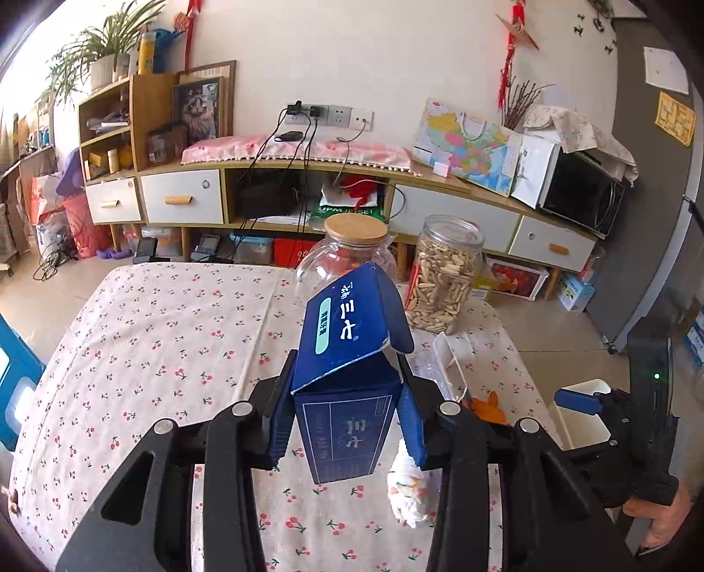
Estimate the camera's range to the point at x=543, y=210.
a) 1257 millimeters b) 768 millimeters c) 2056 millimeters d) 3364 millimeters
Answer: b
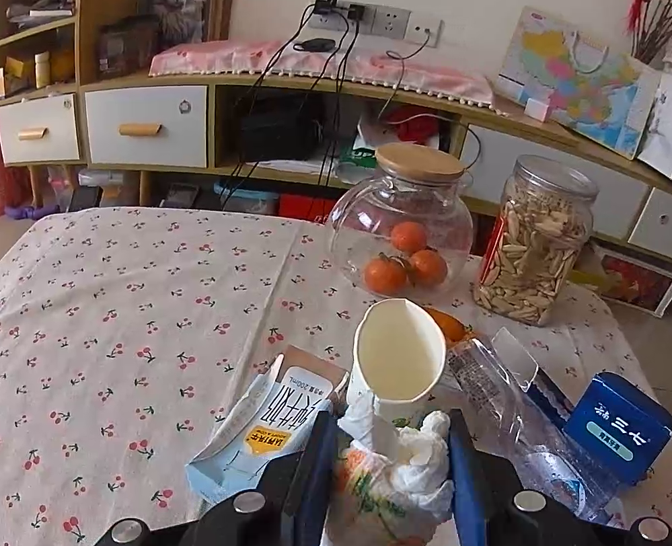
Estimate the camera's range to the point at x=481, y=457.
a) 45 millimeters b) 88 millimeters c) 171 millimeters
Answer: b
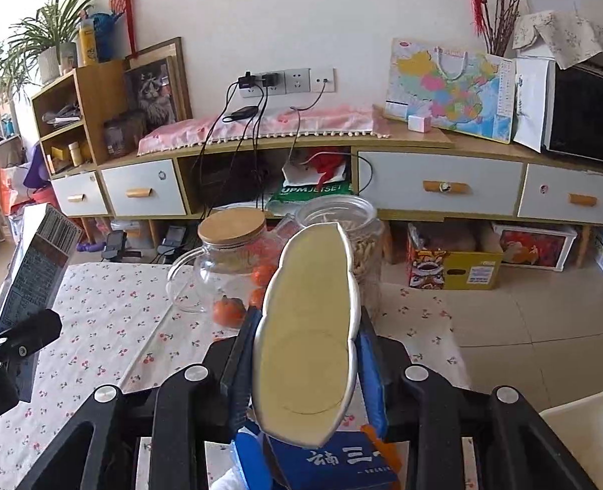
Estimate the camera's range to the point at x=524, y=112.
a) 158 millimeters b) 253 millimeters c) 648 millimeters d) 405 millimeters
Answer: c
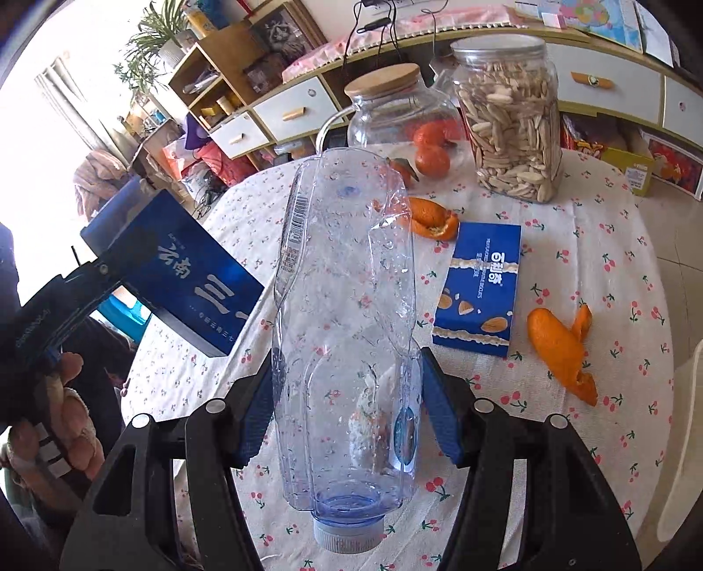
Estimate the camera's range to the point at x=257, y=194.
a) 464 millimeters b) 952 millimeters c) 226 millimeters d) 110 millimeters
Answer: a
